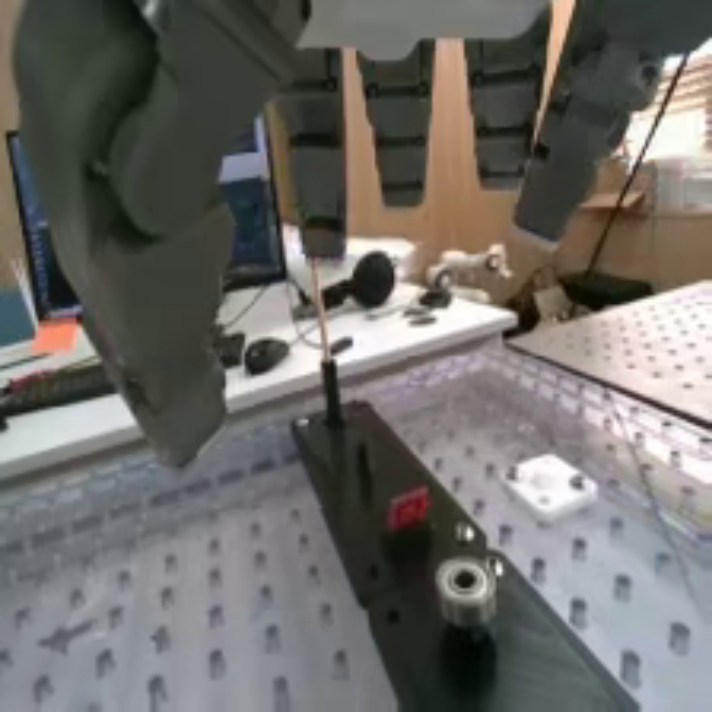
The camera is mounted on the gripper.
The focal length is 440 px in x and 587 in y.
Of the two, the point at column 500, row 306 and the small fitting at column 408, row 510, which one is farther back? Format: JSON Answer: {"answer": "point at column 500, row 306"}
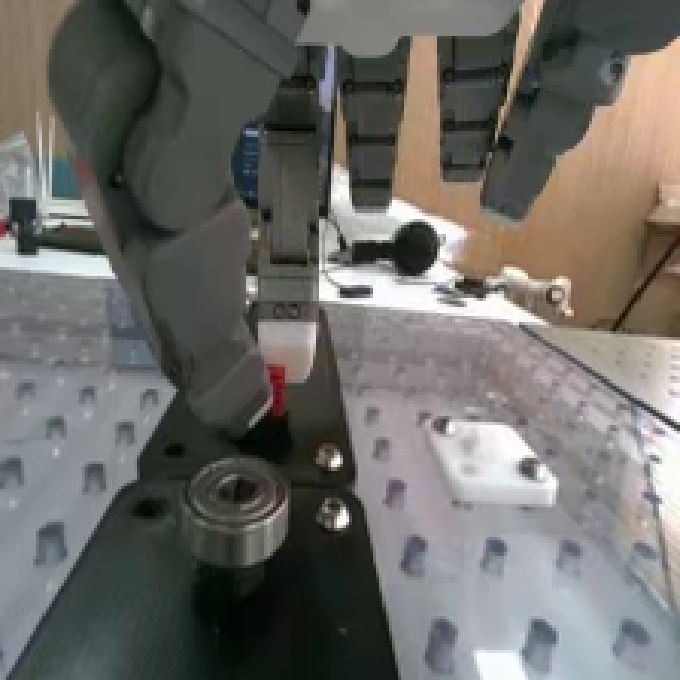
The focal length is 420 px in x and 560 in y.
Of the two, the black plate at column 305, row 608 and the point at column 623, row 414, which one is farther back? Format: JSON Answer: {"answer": "point at column 623, row 414"}
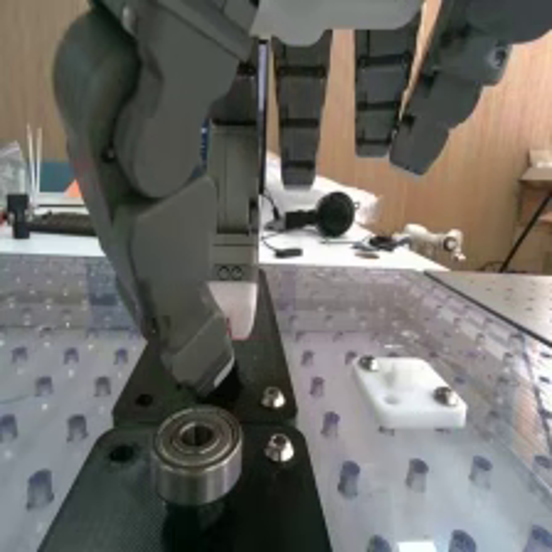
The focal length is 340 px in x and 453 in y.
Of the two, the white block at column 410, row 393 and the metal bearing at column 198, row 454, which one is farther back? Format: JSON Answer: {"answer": "white block"}
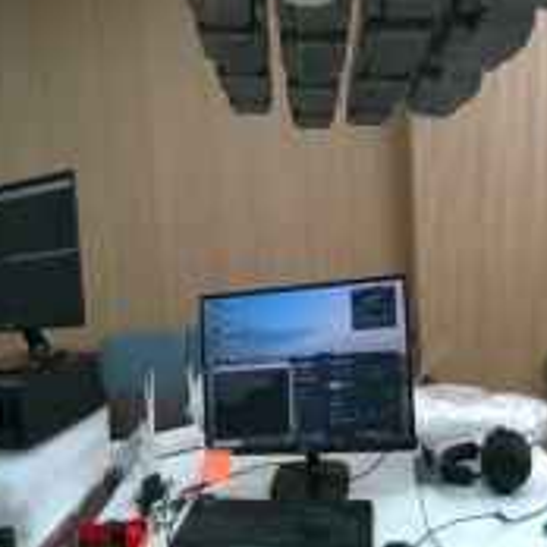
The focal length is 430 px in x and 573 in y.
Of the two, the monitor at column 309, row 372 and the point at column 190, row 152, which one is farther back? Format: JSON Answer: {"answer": "point at column 190, row 152"}
